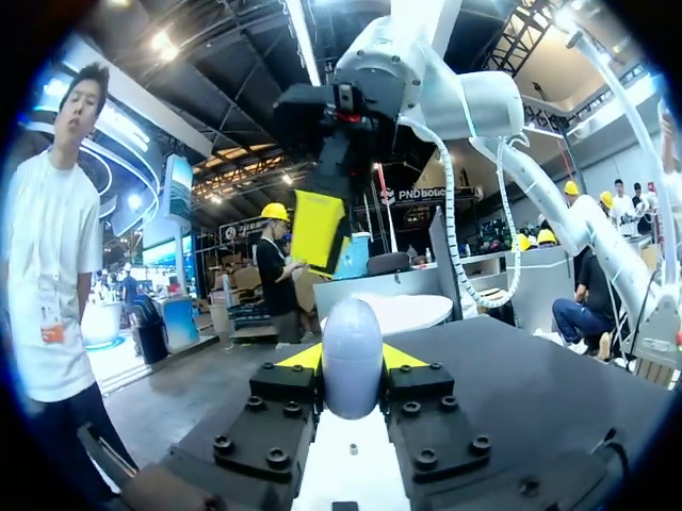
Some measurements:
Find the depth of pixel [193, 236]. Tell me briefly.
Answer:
Roughly 18.2 feet.
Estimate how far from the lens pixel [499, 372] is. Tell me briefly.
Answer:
Somewhere near 1.0 feet.
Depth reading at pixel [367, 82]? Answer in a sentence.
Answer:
The camera is 0.5 feet from pixel [367, 82].
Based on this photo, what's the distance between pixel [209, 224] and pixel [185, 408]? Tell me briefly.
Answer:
~19.9 feet
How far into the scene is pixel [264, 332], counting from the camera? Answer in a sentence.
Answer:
The depth is 9.5 feet.
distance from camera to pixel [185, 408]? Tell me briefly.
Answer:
3.6 feet, roughly.
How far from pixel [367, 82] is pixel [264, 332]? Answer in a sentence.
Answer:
It comes to 10.6 feet.
